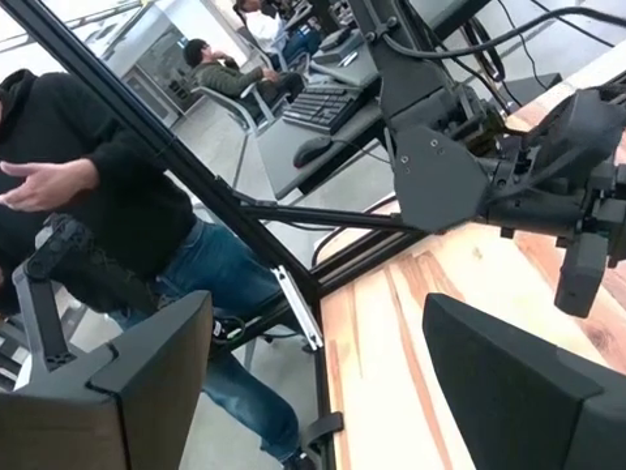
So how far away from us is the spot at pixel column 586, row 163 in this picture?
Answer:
29.7cm
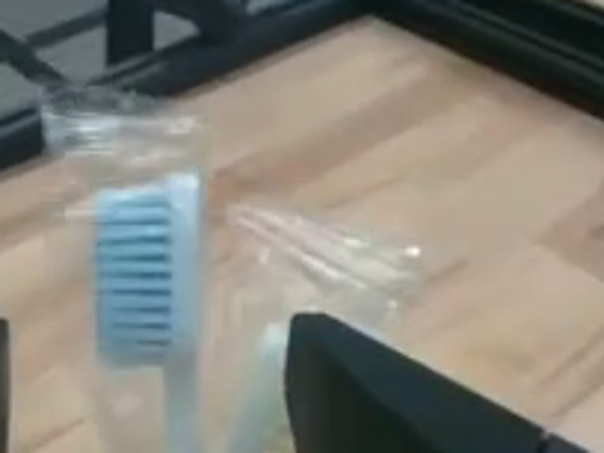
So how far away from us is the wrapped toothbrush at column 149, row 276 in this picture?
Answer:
14.4cm
